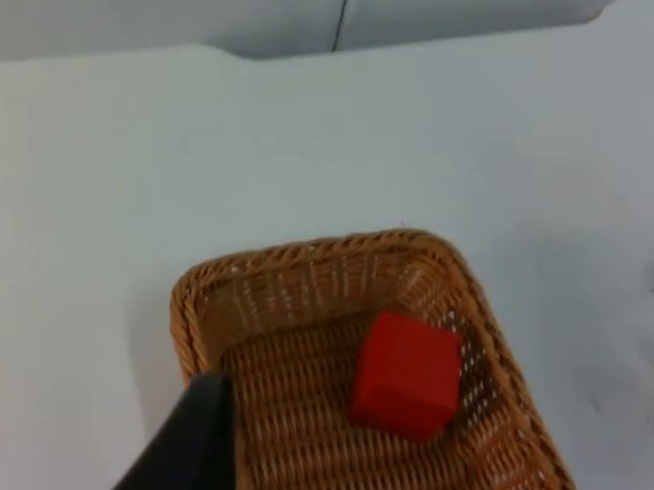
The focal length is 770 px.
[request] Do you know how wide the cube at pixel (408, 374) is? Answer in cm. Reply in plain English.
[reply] About 6.2 centimeters.
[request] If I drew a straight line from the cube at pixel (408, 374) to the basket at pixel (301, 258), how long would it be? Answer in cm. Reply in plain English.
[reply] Estimated: 9.4 centimeters.
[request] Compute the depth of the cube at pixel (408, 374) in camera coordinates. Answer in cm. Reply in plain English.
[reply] About 43.2 centimeters from the camera.
